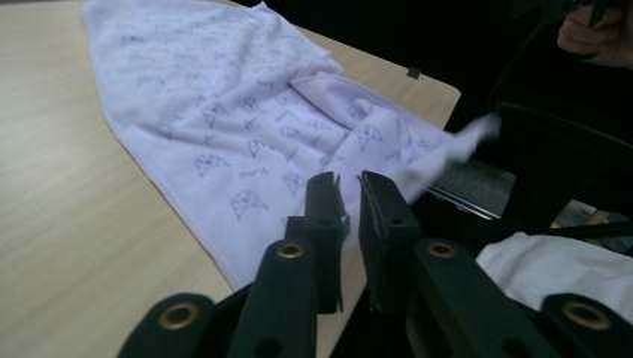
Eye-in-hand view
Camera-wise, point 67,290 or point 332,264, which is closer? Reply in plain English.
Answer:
From the camera's viewpoint, the closer of point 67,290 and point 332,264 is point 332,264.
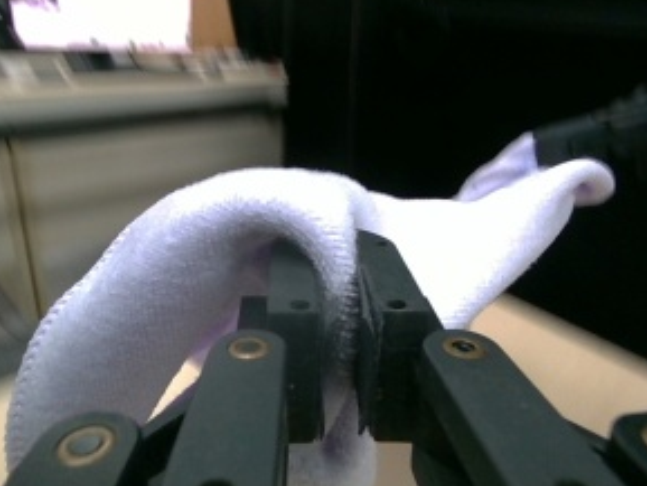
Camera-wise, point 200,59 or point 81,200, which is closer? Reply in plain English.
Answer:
From the camera's viewpoint, the closer of point 200,59 and point 81,200 is point 81,200.
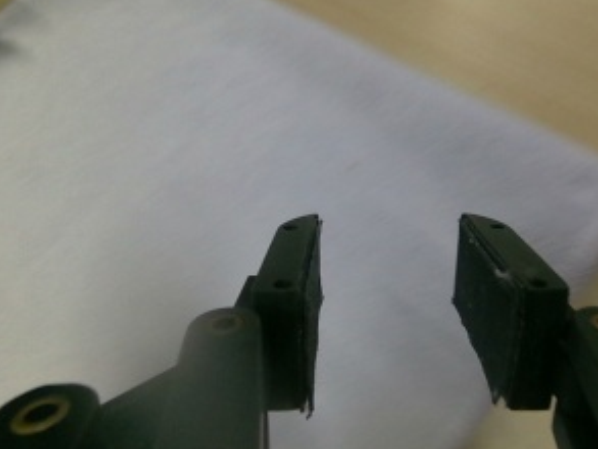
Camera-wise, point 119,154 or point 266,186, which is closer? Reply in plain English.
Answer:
From the camera's viewpoint, the closer of point 119,154 and point 266,186 is point 266,186.
